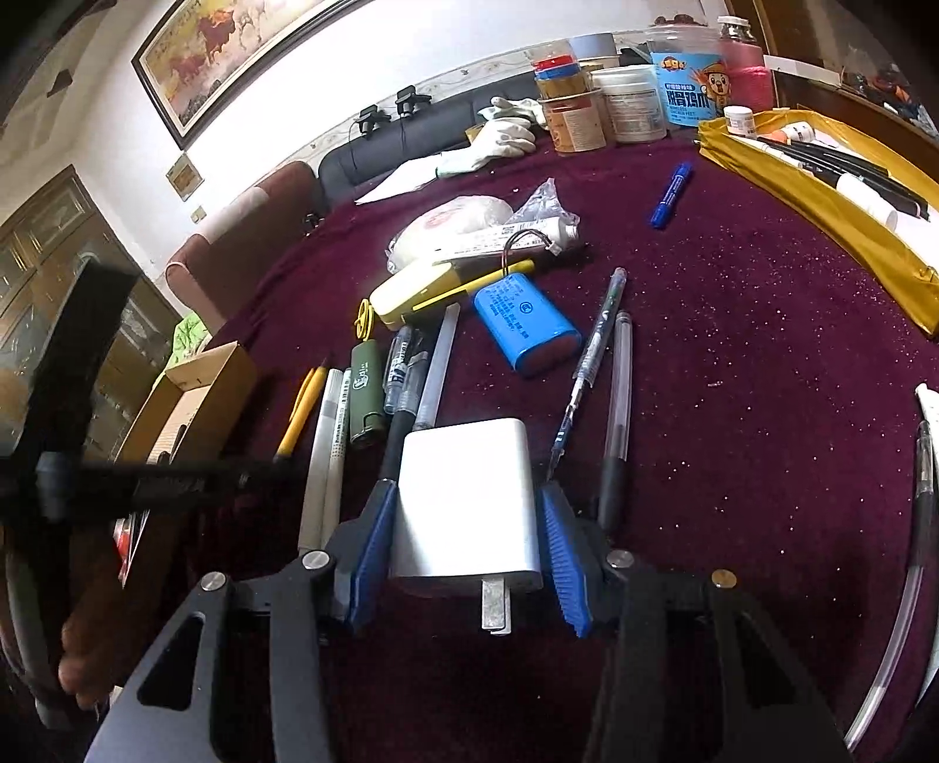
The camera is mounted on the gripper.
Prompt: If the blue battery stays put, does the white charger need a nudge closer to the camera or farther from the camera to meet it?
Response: farther

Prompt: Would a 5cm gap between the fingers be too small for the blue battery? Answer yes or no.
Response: no

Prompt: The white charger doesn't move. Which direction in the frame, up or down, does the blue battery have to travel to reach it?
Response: down

